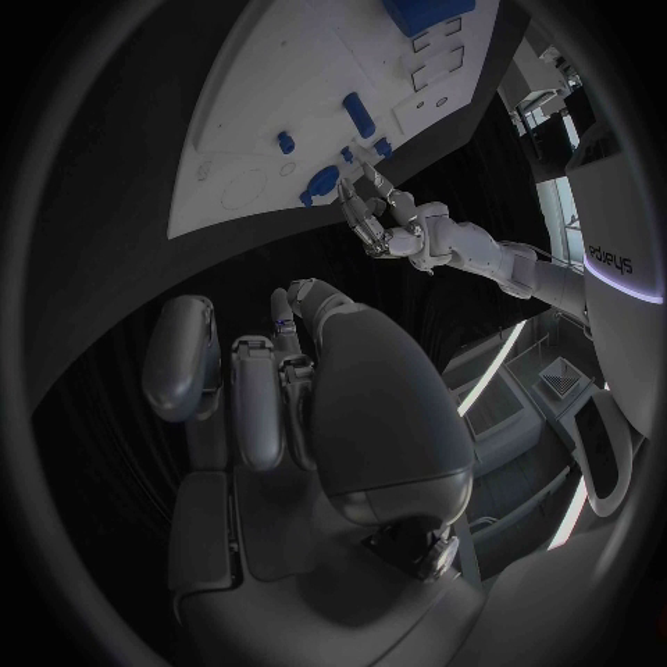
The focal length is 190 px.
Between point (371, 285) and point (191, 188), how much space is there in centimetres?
94.0

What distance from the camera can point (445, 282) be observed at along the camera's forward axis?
1.176 meters

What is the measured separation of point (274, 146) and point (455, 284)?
1.452 m

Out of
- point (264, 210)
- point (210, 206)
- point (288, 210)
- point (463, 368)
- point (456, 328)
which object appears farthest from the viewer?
point (463, 368)

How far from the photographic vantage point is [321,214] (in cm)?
47.1

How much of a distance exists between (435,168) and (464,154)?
0.284 meters

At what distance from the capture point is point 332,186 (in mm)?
290

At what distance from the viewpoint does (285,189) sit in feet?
0.809

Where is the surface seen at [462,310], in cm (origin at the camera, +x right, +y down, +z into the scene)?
(107.5, -14.3, 128.5)

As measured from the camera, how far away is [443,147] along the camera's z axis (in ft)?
1.441

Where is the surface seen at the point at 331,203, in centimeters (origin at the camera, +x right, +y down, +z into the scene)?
(0.6, -26.9, 44.2)

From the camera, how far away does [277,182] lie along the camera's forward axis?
0.706ft

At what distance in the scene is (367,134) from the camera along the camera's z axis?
0.131 metres

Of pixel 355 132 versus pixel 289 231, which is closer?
pixel 355 132

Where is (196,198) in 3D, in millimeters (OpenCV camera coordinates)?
(-130, -105, 137)

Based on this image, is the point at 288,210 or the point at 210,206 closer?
the point at 210,206

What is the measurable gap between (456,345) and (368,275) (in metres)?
1.190

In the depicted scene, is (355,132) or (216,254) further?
(216,254)

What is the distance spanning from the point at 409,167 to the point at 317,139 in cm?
49.5

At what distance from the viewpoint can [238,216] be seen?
0.222 metres

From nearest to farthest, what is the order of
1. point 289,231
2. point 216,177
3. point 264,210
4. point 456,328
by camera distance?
1. point 216,177
2. point 264,210
3. point 289,231
4. point 456,328

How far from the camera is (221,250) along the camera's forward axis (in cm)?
28.5

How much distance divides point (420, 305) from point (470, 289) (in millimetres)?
516
